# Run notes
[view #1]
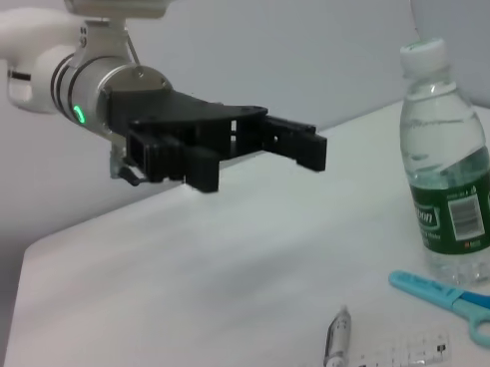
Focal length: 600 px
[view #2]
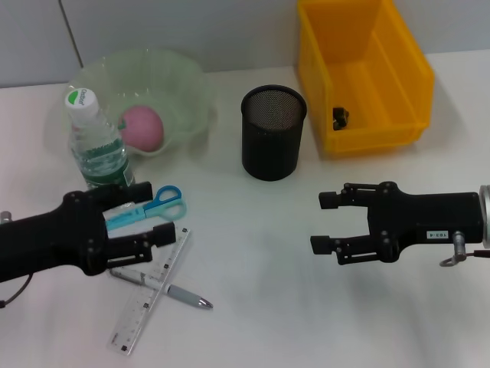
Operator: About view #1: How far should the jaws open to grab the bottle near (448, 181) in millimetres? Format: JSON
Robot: {"result_mm": 57}
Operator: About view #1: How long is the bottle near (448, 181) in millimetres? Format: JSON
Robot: {"result_mm": 175}
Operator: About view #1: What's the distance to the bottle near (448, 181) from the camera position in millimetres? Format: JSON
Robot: {"result_mm": 405}
